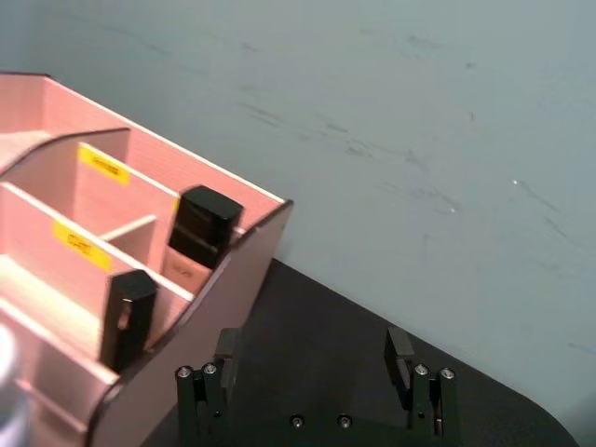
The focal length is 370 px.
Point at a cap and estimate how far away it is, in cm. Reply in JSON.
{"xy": [208, 216], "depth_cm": 22.7}
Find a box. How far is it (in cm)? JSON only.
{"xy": [91, 183], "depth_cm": 29.5}
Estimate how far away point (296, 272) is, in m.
0.464
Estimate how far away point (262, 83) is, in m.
0.417
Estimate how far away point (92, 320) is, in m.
0.249
